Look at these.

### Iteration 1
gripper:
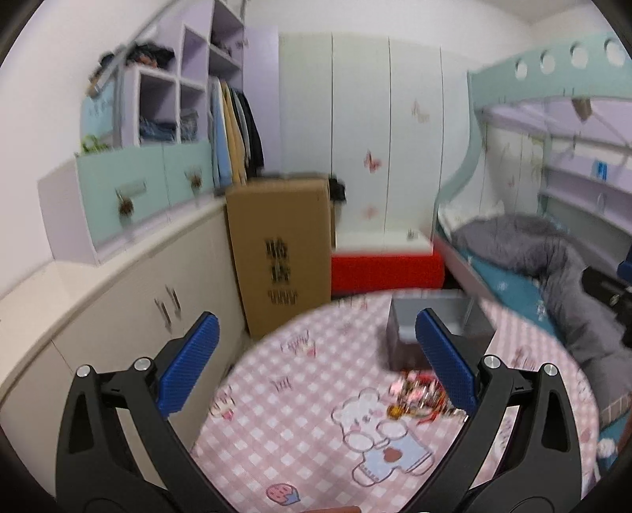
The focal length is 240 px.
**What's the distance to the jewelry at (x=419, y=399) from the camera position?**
Around 236 millimeters.

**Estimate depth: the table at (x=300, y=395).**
259 millimeters from the camera.


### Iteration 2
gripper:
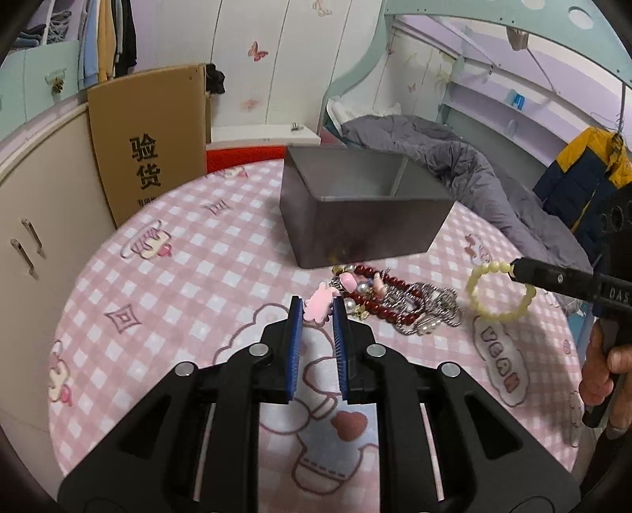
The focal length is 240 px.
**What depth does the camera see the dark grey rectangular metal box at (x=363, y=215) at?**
Somewhere near 171 millimeters.

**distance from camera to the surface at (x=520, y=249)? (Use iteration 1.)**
It's 968 millimeters away.

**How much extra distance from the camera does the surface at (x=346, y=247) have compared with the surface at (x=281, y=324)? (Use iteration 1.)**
About 278 millimeters.

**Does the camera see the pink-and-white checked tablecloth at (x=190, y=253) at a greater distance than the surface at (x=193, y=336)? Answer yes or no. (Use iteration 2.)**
Yes.

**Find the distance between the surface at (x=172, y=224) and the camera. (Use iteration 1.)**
About 761 millimeters.

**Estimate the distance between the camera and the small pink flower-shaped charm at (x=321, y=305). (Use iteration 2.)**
The depth is 134 millimeters.

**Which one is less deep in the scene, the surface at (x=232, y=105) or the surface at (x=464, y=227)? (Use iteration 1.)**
The surface at (x=232, y=105) is nearer the lens.

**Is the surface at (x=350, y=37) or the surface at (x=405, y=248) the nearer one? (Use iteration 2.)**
It's the surface at (x=405, y=248).

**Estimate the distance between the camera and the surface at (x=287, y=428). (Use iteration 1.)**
Close to 213 millimeters.

